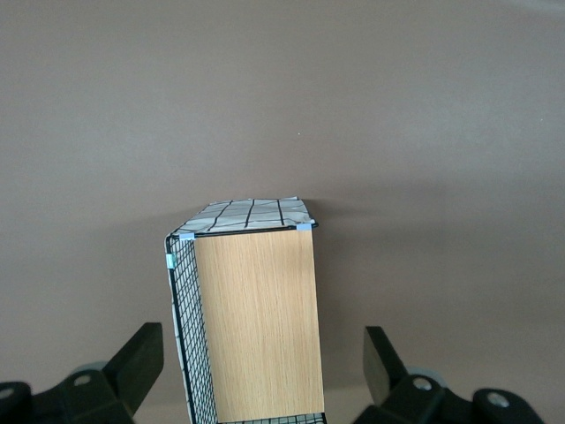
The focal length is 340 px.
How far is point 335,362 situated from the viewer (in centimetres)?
59.5

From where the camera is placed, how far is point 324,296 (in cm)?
57.9

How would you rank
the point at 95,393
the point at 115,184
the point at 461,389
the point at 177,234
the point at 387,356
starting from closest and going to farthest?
the point at 95,393
the point at 387,356
the point at 177,234
the point at 115,184
the point at 461,389

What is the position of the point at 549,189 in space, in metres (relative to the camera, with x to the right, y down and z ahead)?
(0.437, -0.045, 0.563)

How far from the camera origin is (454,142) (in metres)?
0.545

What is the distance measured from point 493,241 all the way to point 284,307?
39.6 cm

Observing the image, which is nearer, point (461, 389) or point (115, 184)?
point (115, 184)

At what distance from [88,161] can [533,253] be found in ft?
2.453

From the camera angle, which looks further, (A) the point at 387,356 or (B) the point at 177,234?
(B) the point at 177,234

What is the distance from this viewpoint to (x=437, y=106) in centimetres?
53.6

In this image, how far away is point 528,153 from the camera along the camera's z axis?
0.553 metres

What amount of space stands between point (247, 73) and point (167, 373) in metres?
0.530

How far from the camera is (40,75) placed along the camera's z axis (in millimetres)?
518

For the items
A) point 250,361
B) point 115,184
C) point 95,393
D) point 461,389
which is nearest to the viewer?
point 95,393

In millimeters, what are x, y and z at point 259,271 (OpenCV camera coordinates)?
(-28, 62, 390)

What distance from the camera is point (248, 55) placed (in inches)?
20.41

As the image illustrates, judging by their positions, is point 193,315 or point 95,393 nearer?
point 95,393

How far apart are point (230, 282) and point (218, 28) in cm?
37.9

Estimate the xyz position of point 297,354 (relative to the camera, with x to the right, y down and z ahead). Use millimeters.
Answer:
(16, 166, 411)

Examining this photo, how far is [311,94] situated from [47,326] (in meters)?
0.579

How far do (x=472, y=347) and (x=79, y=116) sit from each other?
0.759 metres

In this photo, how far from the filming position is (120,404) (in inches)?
3.35

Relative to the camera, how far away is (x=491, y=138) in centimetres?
54.7
